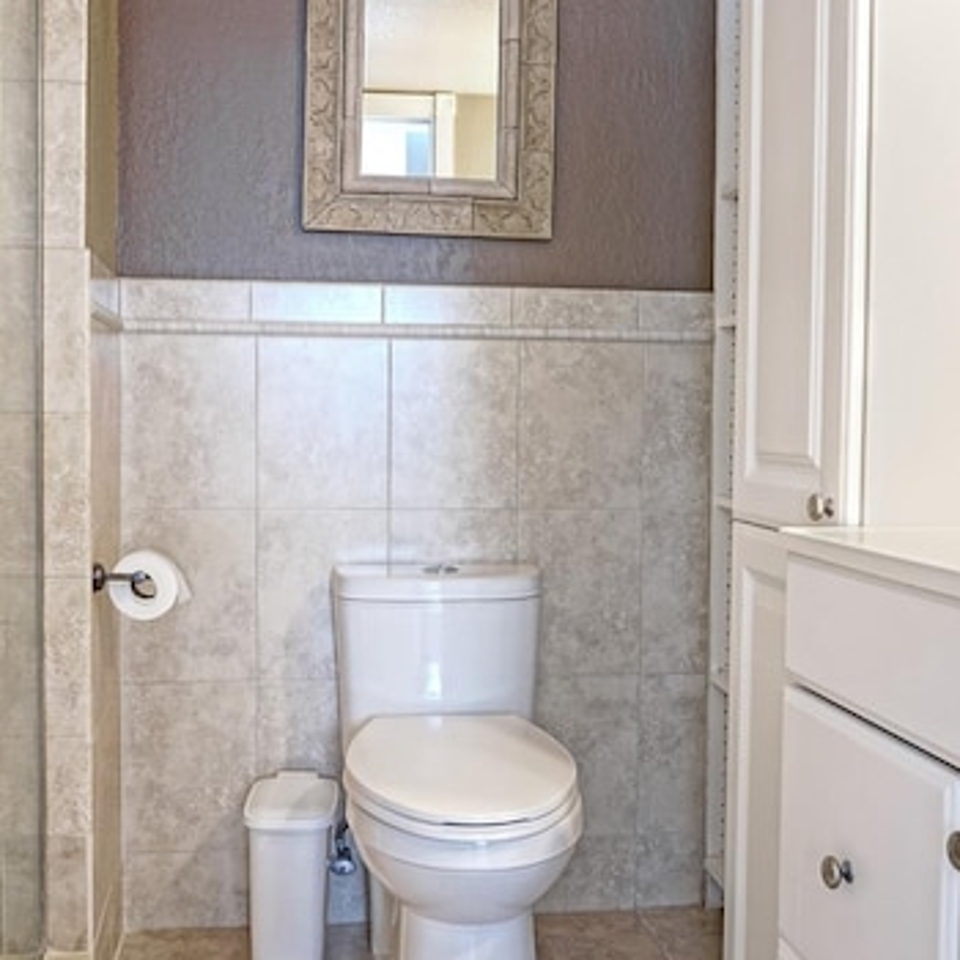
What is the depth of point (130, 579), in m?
1.958
